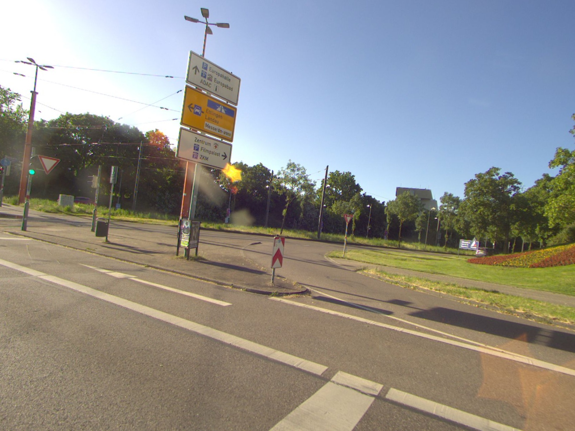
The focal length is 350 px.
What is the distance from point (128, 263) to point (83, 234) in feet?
30.3

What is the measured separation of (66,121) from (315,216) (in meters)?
49.9

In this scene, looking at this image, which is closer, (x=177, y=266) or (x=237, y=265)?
(x=177, y=266)

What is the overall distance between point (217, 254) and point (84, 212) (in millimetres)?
22677

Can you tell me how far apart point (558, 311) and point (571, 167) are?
1069 centimetres

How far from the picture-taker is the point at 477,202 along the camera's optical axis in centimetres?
3549

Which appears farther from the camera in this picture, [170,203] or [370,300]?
[170,203]

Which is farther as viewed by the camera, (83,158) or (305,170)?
(83,158)

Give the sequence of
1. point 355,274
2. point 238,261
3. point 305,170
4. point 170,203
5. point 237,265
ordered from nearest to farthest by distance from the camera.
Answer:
point 237,265, point 238,261, point 355,274, point 305,170, point 170,203

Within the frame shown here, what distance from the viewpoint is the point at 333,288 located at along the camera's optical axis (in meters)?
10.1

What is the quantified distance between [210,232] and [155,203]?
31.8m

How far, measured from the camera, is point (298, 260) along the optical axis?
58.2 ft

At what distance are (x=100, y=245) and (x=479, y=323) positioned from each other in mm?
12866

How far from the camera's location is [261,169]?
2743 inches

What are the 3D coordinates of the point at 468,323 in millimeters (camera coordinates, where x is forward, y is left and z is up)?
(7819, -3987, -2285)

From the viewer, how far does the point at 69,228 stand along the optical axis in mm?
20079

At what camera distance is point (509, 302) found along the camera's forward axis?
35.2 ft

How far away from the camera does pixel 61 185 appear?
55049 mm

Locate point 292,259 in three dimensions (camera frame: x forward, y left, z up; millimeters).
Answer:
(18309, -248, -2180)

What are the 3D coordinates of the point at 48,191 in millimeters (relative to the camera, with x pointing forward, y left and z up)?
(53477, 36277, 3451)

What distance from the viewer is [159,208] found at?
60146 millimetres

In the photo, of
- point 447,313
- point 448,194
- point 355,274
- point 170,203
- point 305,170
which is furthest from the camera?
point 170,203

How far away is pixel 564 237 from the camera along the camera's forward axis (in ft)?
120
